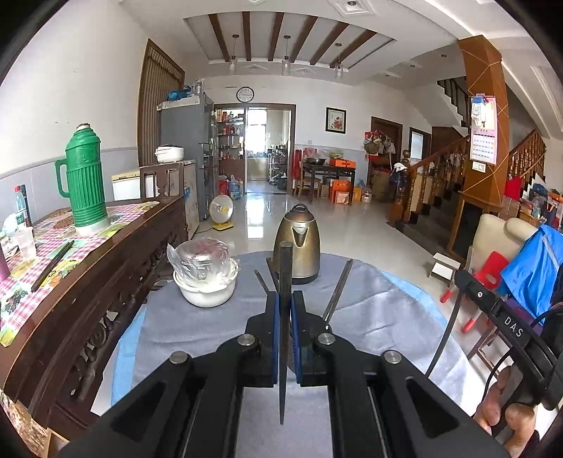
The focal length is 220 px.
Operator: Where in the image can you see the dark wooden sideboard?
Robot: (116, 254)
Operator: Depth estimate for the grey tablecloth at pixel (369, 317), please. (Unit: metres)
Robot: 0.548m
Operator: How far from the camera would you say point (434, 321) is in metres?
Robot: 0.495m
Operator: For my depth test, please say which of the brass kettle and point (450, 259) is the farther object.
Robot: point (450, 259)
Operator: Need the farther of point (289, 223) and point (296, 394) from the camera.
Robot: point (289, 223)
